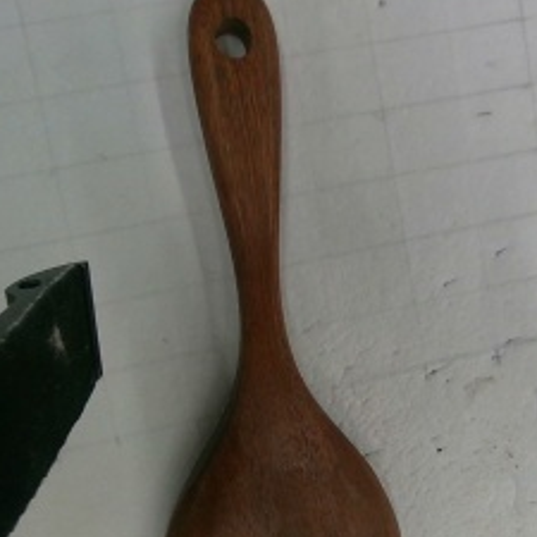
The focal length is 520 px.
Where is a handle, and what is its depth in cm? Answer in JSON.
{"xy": [232, 36], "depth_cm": 14.2}
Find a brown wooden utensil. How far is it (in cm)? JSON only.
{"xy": [282, 492], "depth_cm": 14.6}
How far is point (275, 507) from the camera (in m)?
0.15
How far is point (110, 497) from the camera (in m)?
0.15
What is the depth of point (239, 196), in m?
0.14
